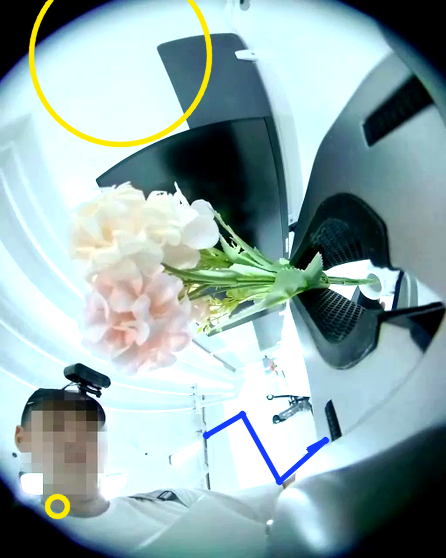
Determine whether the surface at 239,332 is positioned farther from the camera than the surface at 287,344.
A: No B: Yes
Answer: B
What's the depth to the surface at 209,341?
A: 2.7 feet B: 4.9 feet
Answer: B
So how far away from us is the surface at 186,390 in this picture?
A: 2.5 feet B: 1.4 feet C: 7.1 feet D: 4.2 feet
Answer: D
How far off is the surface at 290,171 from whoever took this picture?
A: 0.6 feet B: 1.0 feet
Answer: B
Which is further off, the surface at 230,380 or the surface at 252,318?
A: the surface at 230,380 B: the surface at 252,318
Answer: A
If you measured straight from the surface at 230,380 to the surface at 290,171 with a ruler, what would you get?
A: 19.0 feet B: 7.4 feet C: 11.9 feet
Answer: C
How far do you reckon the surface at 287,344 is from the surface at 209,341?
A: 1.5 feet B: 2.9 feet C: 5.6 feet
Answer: B
